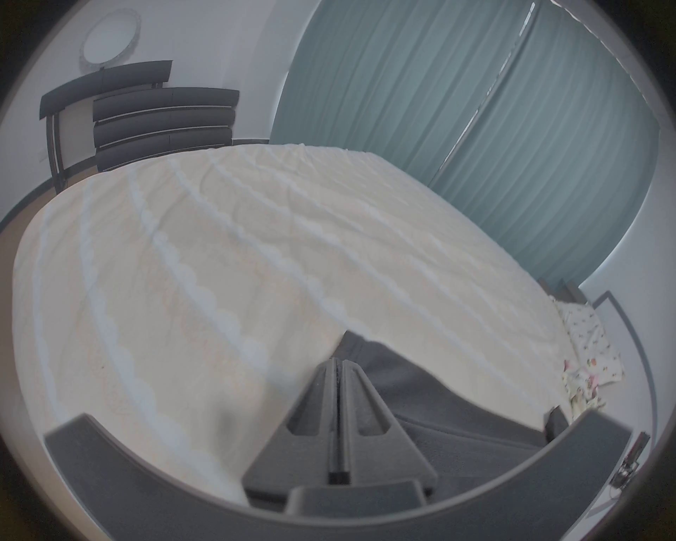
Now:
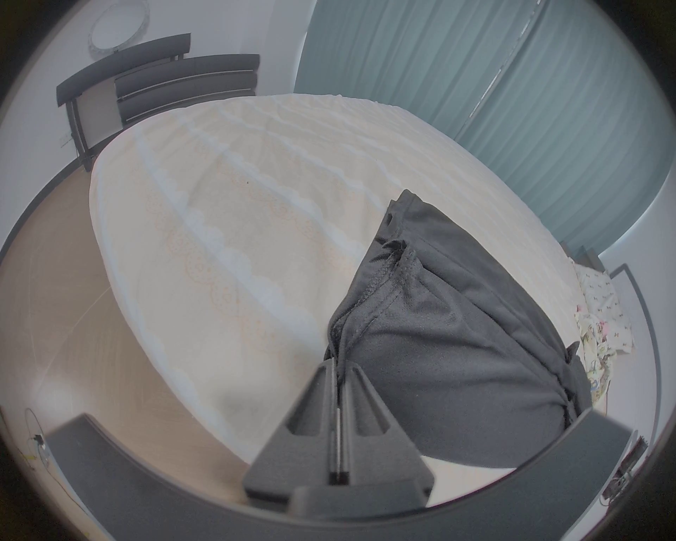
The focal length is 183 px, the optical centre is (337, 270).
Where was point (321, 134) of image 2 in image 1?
[241, 224]
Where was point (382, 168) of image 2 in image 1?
[317, 292]
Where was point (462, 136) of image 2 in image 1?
[437, 181]
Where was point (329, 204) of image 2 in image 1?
[201, 418]
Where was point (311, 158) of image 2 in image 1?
[197, 296]
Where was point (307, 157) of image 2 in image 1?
[191, 295]
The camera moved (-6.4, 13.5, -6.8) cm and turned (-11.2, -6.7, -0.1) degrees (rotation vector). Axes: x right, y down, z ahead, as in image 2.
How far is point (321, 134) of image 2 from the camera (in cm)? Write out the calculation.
In image 1: (241, 224)
Lens distortion: too large to triangulate
Estimated depth ≈ 26.5 cm
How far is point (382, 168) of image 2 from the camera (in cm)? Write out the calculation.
In image 1: (317, 292)
Lens distortion: too large to triangulate
Estimated depth ≈ 24.3 cm
